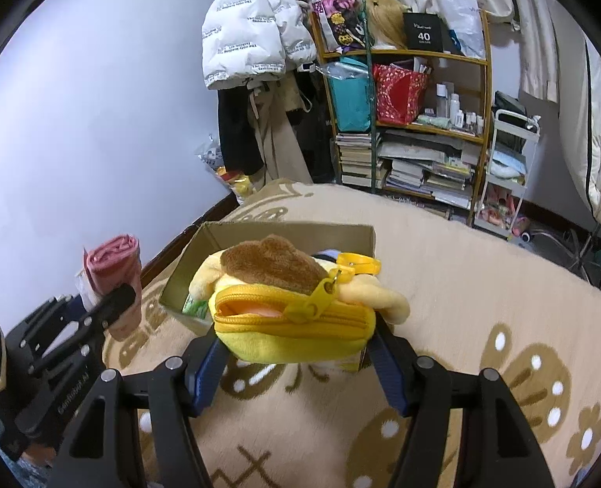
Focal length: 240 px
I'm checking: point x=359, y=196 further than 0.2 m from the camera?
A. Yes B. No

A

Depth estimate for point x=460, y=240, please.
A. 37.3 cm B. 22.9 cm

A

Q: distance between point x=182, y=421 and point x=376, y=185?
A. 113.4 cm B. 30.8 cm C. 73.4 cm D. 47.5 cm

A

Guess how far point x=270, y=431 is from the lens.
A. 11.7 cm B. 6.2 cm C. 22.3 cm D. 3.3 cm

C

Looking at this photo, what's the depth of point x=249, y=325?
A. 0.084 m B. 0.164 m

A

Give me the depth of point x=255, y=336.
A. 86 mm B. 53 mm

A

